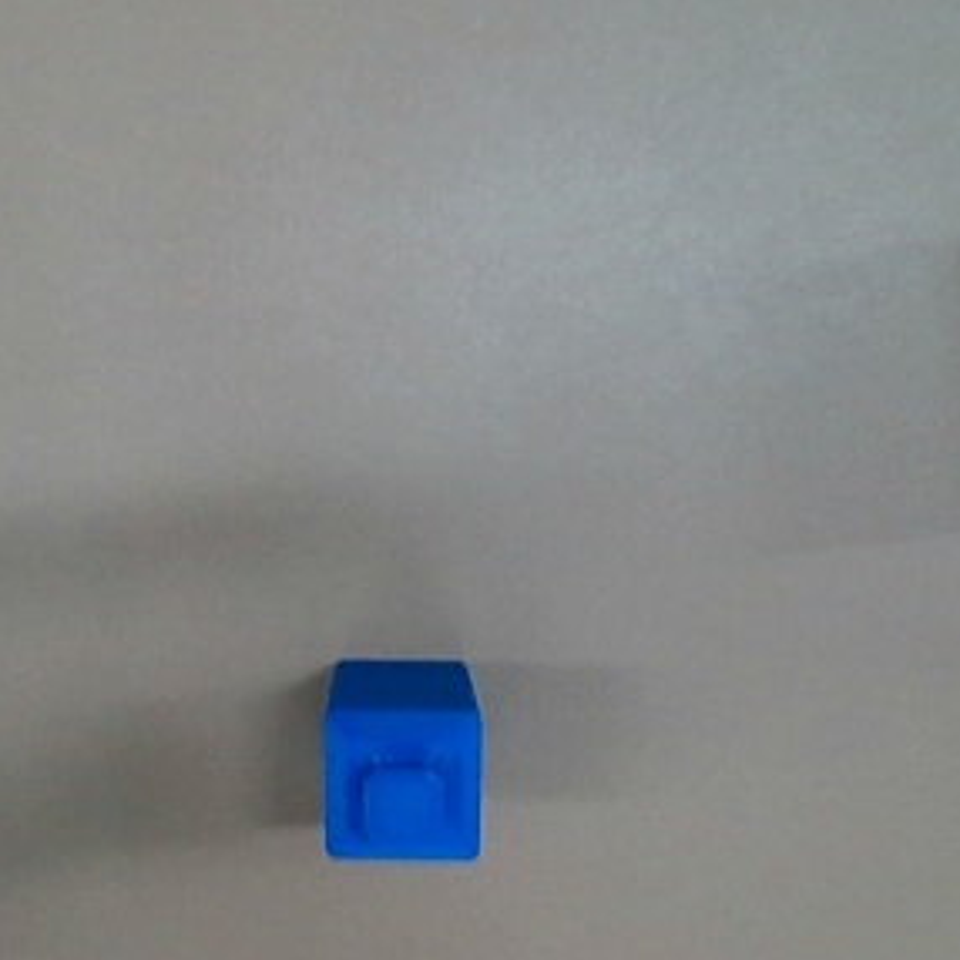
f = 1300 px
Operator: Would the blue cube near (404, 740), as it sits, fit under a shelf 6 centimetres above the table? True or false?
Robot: false
